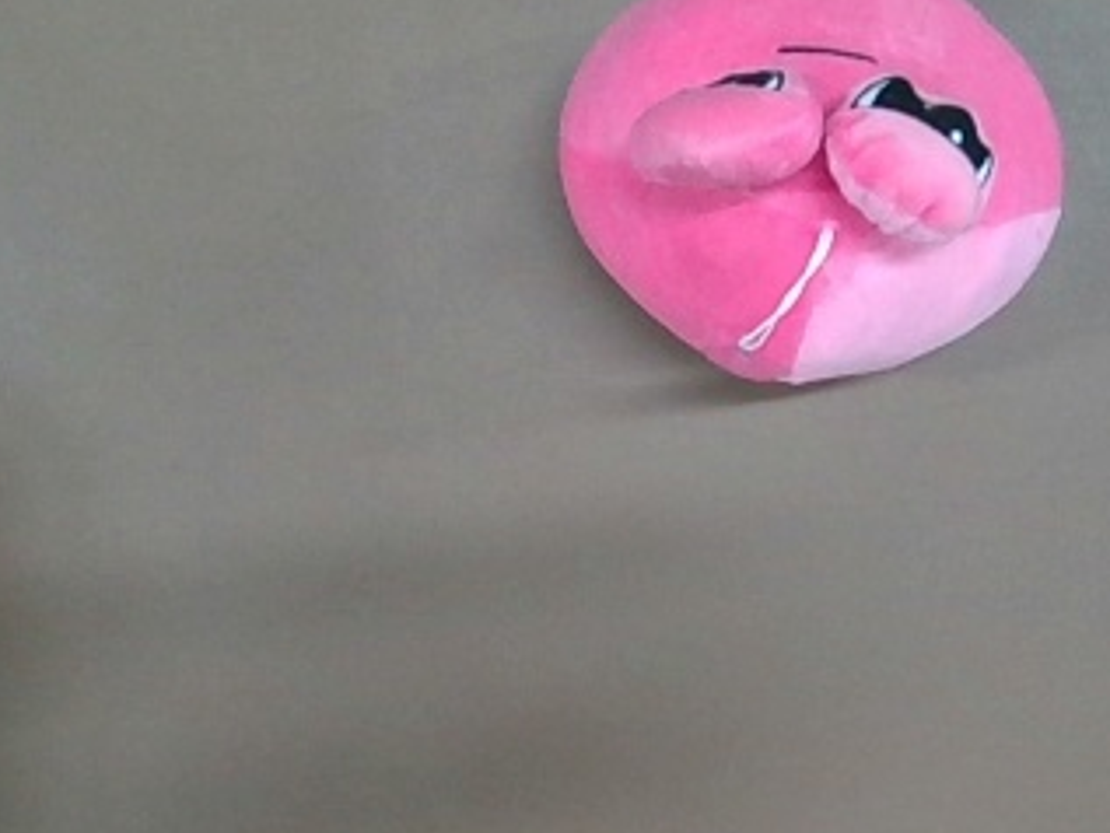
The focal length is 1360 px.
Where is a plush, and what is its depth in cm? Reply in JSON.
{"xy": [807, 145], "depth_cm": 40.9}
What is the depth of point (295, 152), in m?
0.585
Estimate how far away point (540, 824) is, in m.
0.647
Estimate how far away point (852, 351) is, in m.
0.492
